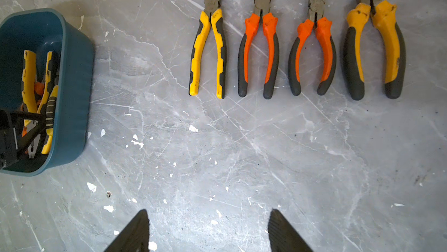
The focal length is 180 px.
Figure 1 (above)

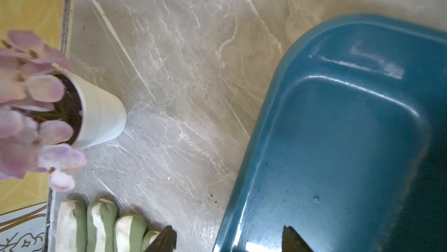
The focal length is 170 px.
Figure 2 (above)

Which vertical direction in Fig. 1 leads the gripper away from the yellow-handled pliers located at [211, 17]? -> Down.
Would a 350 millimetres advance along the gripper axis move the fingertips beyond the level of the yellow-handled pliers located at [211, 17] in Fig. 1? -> Yes.
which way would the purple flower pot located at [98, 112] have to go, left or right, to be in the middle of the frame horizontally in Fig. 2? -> Right.
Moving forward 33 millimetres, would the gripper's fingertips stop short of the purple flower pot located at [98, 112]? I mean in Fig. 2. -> Yes.
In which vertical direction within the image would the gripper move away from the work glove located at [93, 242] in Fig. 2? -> Up.
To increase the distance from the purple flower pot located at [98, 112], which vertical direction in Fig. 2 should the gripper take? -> Down.
